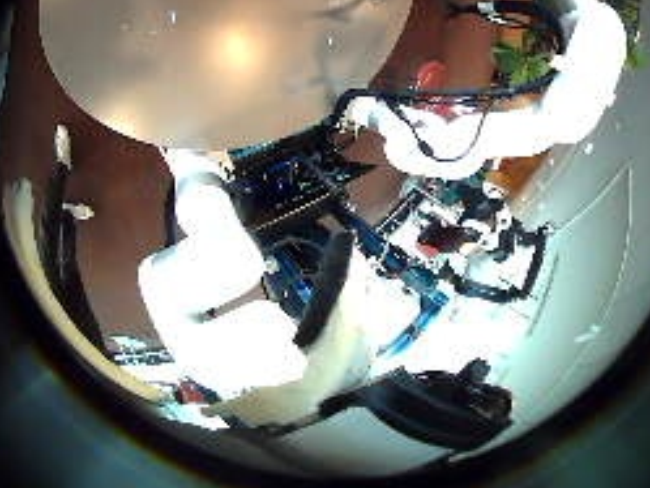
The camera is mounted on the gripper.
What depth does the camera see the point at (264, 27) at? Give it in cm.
17.7
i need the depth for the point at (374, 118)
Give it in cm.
41.3
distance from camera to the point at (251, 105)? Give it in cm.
29.1
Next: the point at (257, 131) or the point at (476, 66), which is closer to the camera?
point at (257, 131)
